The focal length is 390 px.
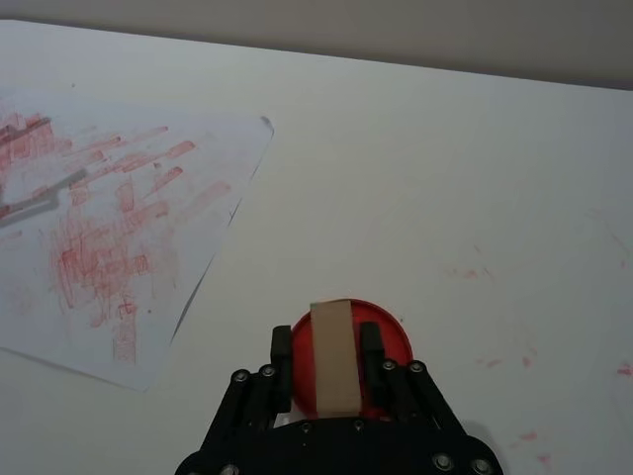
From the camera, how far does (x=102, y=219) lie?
26.1 cm

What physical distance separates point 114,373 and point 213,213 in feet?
0.360

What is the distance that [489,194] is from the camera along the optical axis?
0.248 metres

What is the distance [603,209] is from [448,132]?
108 millimetres

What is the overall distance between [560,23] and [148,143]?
31.0 centimetres

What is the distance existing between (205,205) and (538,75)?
10.86 inches

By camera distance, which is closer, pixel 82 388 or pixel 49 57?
pixel 82 388

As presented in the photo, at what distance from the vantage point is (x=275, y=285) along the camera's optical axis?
0.746 feet

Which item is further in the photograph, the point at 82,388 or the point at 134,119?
the point at 134,119

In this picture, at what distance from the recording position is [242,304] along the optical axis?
0.728ft

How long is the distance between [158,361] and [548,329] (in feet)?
0.686

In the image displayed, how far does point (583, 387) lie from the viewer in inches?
7.45

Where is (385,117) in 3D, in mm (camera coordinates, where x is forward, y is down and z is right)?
(287, -89, 49)

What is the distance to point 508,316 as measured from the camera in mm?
210

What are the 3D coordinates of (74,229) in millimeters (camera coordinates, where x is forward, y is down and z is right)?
(259, -6, -164)

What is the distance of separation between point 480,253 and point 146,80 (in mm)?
299

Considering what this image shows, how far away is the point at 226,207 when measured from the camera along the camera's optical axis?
25.8 centimetres

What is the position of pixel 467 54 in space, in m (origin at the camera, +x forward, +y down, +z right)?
(0.308, -0.146, 0.119)

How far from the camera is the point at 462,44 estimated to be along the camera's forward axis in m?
0.302

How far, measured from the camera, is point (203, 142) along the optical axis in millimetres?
289

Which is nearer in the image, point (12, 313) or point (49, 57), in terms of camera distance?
point (12, 313)
